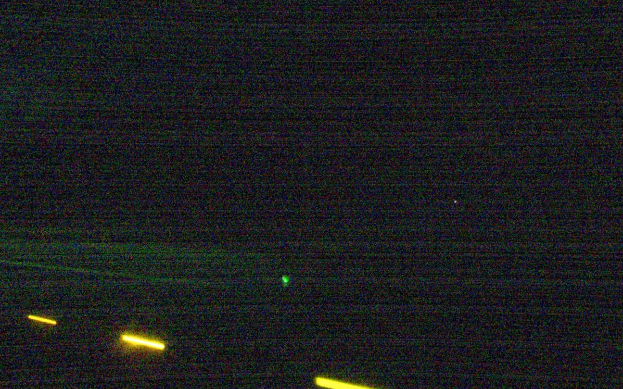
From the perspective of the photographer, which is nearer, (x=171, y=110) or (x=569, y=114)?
(x=569, y=114)

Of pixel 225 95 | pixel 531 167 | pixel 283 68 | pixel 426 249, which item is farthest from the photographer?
pixel 225 95

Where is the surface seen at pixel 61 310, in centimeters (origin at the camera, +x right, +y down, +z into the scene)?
(-200, 90, 392)

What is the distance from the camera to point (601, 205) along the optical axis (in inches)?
69.1

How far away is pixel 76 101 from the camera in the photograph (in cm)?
386

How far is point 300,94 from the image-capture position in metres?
2.53

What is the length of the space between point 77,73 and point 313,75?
2312 millimetres

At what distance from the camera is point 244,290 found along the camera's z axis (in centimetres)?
283

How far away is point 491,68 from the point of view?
1.93 metres

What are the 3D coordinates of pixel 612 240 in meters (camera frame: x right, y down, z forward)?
(1.15, 0.17, 1.73)

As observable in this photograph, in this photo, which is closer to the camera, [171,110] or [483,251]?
[483,251]

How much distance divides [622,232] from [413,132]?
3.29ft

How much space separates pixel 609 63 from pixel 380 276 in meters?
1.29

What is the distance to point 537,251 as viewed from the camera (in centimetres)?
188

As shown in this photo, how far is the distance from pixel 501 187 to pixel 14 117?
4.27 metres

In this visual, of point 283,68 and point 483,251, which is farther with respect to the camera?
point 283,68

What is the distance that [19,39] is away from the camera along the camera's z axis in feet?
14.7

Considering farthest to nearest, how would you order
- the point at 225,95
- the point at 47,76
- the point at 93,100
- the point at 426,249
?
the point at 47,76 → the point at 93,100 → the point at 225,95 → the point at 426,249

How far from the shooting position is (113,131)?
366cm

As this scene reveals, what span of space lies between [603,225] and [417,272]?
78cm

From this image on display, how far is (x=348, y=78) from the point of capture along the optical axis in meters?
2.36

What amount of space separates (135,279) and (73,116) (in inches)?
53.6

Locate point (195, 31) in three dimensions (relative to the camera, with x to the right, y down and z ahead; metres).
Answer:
(-0.73, -1.00, 3.08)
